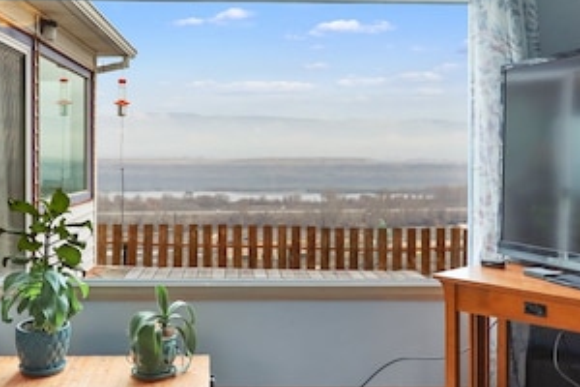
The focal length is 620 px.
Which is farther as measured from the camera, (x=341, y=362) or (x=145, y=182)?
(x=145, y=182)

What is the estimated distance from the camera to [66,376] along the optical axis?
2517 mm

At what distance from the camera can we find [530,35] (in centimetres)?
291

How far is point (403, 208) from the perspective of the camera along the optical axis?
3.53 metres

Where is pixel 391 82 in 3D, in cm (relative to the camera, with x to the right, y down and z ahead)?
(57, -63, 357)

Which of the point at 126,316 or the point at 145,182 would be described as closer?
the point at 126,316

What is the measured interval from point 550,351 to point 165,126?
2.39m

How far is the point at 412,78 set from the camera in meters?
3.52

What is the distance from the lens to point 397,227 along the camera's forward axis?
137 inches

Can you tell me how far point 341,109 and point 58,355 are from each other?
2039 mm

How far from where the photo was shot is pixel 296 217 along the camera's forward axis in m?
3.61

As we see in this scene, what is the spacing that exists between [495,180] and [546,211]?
37cm

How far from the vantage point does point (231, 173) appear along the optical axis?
3.65m

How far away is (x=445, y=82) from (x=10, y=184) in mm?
2615

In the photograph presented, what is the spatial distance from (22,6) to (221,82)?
1247mm

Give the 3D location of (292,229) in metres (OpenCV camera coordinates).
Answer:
(0.01, 0.19, 3.48)

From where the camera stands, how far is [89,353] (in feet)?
9.75

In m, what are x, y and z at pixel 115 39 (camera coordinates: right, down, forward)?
(-1.17, -1.03, 4.05)

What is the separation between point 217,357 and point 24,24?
2.35 meters

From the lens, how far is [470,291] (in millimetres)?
2477
